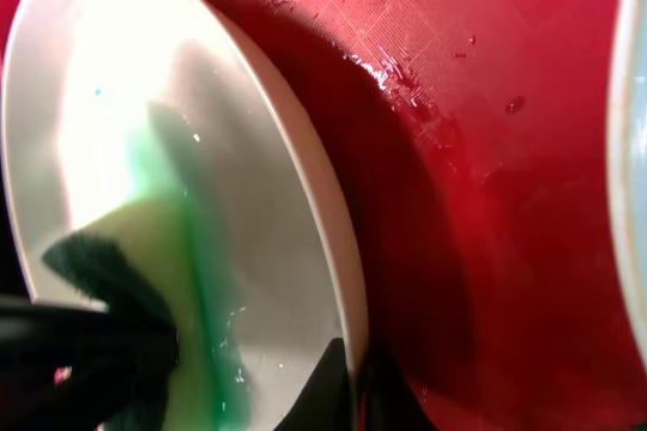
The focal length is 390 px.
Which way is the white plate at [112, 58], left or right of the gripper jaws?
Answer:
For the white plate at [112, 58], it's left.
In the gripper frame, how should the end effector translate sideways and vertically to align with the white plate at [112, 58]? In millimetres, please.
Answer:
You'd move 80 mm left and 65 mm up.
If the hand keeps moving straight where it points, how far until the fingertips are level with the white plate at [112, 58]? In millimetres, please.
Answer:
Approx. 62 mm.
